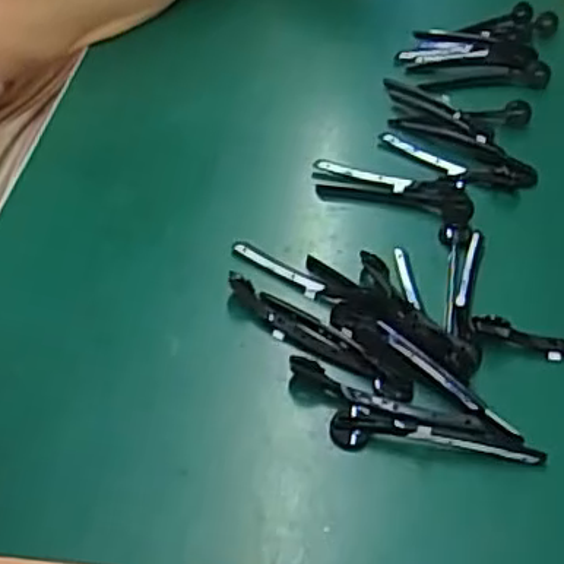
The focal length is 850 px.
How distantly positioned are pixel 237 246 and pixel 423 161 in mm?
109

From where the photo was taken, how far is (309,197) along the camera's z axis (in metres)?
0.402

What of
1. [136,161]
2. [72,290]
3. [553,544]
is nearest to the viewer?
[553,544]

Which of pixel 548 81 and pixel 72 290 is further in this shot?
pixel 548 81

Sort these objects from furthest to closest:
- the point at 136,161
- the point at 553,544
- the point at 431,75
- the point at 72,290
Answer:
1. the point at 431,75
2. the point at 136,161
3. the point at 72,290
4. the point at 553,544

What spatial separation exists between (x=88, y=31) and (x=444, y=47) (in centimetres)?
20.8

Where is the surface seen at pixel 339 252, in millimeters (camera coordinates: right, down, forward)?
(26, -14, 378)

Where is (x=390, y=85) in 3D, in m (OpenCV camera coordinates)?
(0.060, -0.109, 0.462)

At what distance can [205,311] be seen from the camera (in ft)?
1.194

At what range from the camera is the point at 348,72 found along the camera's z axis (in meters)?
0.482

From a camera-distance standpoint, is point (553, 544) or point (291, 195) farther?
point (291, 195)

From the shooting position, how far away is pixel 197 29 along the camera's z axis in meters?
0.520

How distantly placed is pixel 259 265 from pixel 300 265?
0.057 ft

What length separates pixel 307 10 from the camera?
543 mm

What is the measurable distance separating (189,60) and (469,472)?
29.8cm

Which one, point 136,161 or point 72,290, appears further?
point 136,161

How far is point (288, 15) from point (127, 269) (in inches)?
9.48

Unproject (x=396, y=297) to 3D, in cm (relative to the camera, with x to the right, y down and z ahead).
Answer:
(4.7, 0.6, 35.3)

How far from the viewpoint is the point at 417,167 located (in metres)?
0.415

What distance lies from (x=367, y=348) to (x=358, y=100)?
0.578 ft

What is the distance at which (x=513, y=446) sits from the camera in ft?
1.001

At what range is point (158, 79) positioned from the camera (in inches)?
18.85

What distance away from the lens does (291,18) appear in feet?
1.755
